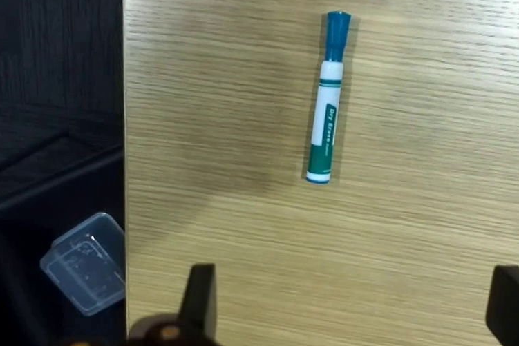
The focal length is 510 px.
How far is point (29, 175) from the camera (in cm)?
145.0
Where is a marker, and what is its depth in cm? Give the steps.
Position in the image: (338, 18)
Endpoints: (317, 184), (339, 11)
Apparent span = √((339 − 317)² + (184 − 11)²) = 174 px
Real span ≈ 13.2 cm
Depth = focal length × real span / apparent span = 510 × 13.2 / 174 = 38.7 cm
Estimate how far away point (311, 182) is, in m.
0.424
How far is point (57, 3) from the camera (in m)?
1.265
